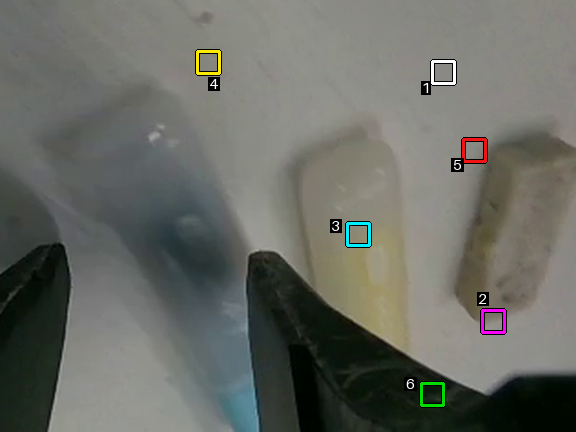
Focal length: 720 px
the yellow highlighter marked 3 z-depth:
188mm.
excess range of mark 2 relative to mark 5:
59mm.
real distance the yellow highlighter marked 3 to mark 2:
92mm.
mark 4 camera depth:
145mm.
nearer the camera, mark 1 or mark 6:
Mark 6.
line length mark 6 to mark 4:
90mm.
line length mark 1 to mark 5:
30mm.
